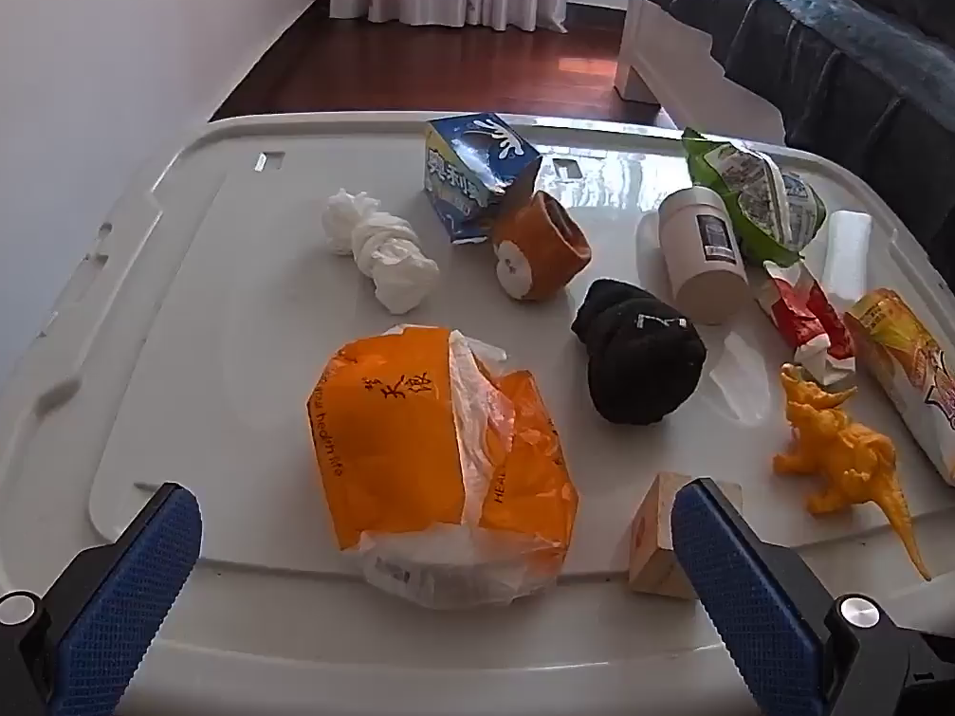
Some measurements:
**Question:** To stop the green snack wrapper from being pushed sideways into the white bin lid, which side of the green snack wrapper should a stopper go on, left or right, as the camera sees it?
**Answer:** Left.

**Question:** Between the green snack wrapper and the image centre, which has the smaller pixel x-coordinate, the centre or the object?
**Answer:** The centre.

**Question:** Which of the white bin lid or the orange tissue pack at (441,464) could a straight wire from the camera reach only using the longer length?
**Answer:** The white bin lid.

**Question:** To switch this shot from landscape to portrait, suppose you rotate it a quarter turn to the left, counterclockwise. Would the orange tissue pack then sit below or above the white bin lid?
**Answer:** Above.

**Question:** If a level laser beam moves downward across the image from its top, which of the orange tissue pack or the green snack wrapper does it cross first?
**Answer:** The green snack wrapper.

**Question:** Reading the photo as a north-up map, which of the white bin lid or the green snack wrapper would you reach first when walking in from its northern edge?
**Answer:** The green snack wrapper.

